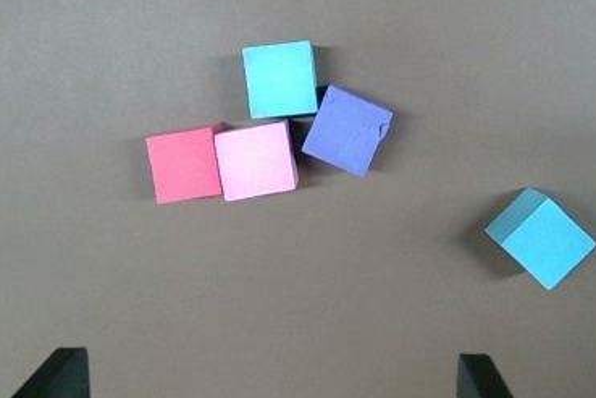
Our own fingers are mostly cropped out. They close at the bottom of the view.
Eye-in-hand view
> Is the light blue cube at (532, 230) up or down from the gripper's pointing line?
down
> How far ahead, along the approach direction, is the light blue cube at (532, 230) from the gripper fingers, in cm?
38.1
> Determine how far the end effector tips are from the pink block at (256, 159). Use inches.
15.4
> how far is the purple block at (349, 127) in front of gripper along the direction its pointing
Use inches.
15.2
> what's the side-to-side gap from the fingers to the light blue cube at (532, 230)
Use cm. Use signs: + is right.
20.1
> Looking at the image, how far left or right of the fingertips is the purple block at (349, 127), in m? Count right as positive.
0.041
